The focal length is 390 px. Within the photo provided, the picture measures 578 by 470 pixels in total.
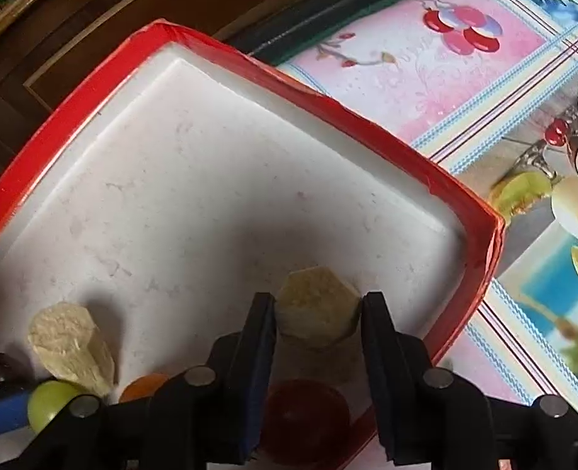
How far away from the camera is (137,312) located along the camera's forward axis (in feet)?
0.510

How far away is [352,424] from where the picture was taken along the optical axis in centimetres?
11.5

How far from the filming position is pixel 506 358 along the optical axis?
0.403 feet

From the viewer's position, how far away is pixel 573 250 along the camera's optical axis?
0.420ft

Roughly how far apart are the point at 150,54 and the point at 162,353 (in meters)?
0.160

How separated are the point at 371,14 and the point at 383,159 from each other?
0.382 ft

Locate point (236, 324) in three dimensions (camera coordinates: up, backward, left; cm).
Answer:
(-3.4, -14.5, 2.0)

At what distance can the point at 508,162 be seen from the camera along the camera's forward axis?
0.148 metres

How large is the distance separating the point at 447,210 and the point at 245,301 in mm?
84

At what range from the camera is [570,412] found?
0.060m

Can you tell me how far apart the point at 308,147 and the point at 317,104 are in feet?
0.078

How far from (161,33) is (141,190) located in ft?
0.295

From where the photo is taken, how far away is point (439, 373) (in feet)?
0.261

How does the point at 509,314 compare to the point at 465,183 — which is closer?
the point at 509,314

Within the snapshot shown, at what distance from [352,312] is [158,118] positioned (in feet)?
0.480

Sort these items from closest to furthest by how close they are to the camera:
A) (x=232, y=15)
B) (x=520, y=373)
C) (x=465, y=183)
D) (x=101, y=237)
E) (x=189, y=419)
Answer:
(x=189, y=419), (x=520, y=373), (x=465, y=183), (x=101, y=237), (x=232, y=15)

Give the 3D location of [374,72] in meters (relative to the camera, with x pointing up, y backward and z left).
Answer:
(0.081, -0.177, -0.042)

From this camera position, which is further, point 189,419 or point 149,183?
point 149,183

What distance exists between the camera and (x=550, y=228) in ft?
0.440

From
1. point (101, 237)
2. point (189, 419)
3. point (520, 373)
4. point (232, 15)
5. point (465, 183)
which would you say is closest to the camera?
point (189, 419)

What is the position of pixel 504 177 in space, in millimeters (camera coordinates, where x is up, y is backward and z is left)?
(24, -146, -92)

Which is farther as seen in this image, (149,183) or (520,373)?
(149,183)

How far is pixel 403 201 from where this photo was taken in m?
0.147
